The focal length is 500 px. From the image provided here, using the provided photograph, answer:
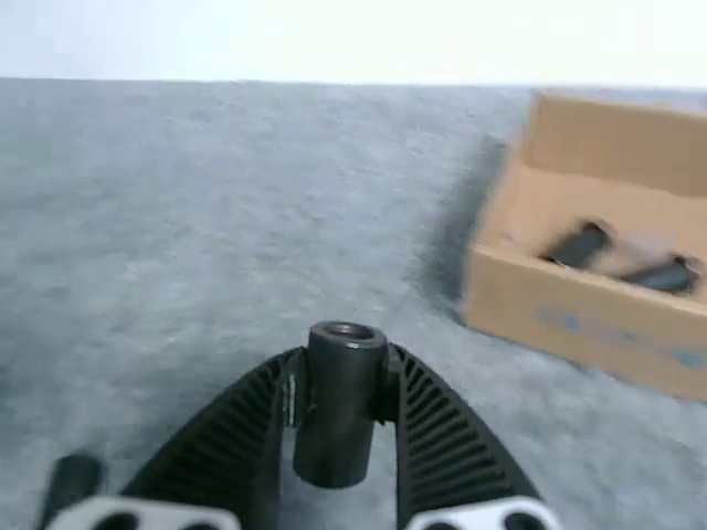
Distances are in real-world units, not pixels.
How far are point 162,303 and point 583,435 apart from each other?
21.0cm

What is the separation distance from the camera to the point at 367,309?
0.253m

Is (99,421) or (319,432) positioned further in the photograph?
(99,421)

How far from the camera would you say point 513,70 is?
1.357ft

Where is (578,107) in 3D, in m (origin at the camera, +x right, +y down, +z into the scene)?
(0.124, -0.092, 0.292)

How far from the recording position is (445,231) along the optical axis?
29.3 cm

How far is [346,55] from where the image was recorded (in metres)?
0.423

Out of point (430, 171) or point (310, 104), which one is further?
point (310, 104)

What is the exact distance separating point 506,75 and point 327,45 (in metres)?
0.152

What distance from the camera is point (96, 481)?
0.190 m

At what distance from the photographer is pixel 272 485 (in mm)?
88

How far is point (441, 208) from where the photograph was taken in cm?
30.9

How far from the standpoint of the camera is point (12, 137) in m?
0.401

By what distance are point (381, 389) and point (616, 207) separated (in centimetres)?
23.7

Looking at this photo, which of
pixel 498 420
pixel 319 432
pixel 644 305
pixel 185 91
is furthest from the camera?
pixel 185 91

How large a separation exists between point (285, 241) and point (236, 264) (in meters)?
0.031

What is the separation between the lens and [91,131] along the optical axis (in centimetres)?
40.0

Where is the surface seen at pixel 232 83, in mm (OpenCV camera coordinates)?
(-121, -164, 449)

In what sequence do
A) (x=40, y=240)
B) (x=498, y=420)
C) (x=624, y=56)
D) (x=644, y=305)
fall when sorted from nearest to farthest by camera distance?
(x=644, y=305) → (x=498, y=420) → (x=40, y=240) → (x=624, y=56)

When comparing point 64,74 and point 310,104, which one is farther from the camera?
point 64,74

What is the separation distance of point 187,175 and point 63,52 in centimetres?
22.9

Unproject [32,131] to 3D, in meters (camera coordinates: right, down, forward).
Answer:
(-0.272, -0.109, 0.405)

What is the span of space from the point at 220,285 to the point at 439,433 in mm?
200
